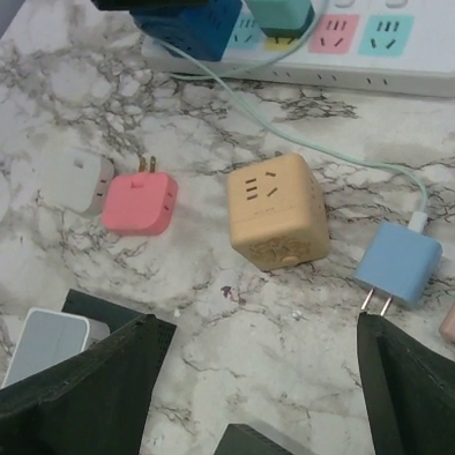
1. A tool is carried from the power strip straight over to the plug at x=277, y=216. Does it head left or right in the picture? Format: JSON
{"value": "left"}
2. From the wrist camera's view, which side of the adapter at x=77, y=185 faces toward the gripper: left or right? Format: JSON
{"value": "right"}
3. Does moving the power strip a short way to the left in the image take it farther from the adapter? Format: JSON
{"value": "no"}
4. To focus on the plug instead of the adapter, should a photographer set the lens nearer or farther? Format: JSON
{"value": "nearer"}
